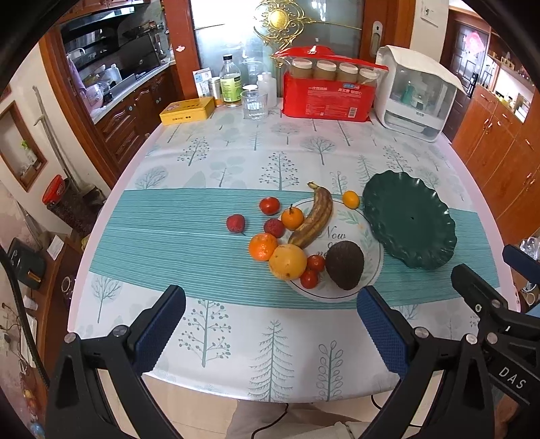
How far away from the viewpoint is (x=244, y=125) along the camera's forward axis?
0.568 m

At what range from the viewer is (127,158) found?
125.8 centimetres

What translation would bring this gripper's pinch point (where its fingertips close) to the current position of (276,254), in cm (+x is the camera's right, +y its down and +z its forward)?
(1.1, 0.2, 16.4)

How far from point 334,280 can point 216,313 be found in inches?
7.30

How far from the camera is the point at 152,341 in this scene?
0.231 ft

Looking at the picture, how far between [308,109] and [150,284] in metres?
0.613

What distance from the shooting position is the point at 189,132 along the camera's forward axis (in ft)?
1.863

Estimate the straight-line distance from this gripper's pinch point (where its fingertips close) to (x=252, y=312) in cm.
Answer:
18.7

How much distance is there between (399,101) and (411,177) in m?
0.286

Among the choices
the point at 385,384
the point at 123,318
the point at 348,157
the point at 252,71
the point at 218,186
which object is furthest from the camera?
the point at 252,71

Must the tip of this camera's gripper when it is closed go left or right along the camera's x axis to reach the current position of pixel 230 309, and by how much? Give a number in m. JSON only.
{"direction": "left", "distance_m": 0.059}

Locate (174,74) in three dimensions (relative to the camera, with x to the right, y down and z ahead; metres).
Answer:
(-0.994, -1.631, 1.574)

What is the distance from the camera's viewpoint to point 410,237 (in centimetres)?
33.9

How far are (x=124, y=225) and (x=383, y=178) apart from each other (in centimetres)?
59.0

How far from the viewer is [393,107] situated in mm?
481

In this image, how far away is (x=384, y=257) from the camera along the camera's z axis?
33.1 centimetres

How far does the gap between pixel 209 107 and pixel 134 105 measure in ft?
3.972

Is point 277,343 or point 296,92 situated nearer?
point 277,343

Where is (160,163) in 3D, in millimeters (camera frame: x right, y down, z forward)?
(-293, -176, 490)

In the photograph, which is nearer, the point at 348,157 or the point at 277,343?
the point at 277,343

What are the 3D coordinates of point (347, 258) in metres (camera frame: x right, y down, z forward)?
(0.113, 0.043, 0.283)

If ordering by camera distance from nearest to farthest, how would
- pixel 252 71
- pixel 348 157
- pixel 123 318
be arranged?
1. pixel 123 318
2. pixel 348 157
3. pixel 252 71

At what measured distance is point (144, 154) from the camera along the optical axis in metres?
0.527

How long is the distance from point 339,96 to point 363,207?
0.363m

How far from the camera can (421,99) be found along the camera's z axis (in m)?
0.435

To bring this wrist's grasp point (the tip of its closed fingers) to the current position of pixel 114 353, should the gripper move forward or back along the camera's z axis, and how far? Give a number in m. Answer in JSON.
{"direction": "back", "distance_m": 0.080}

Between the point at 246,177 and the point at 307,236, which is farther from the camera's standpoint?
the point at 246,177
